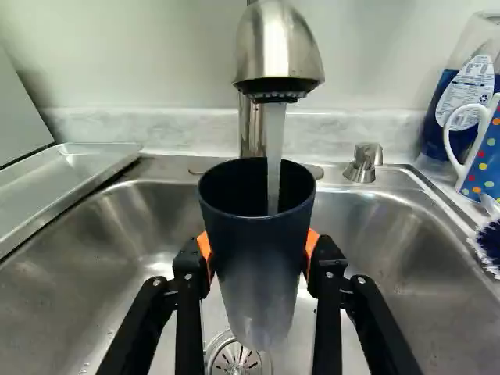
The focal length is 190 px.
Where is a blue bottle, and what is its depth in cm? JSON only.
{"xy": [460, 102], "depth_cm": 27.9}
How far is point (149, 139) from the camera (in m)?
0.432
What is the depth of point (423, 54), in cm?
30.7
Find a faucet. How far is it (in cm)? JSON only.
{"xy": [279, 47], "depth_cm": 8.8}
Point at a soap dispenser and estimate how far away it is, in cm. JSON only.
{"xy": [364, 162], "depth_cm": 32.0}
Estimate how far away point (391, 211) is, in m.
0.296
